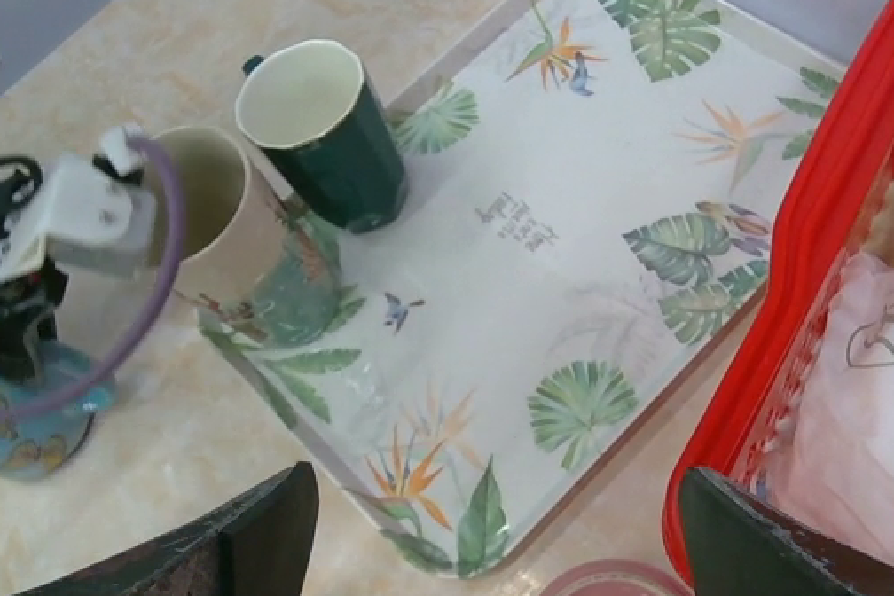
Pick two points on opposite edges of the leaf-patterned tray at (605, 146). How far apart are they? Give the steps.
Physical size ≈ 45.0 cm
Edge pixels: (325, 464), (745, 16)
Size in the image = √((745 - 325)² + (464 - 16)²) = 614 px
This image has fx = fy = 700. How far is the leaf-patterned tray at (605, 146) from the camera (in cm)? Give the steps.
Depth = focal length · physical size / size in the image = 700 · 45.0 / 614 = 51.3 cm
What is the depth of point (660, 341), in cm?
45.2
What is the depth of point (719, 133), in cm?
49.5
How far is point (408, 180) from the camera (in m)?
0.521
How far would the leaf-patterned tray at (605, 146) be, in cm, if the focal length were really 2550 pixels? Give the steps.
Depth = focal length · physical size / size in the image = 2550 · 45.0 / 614 = 186.9 cm
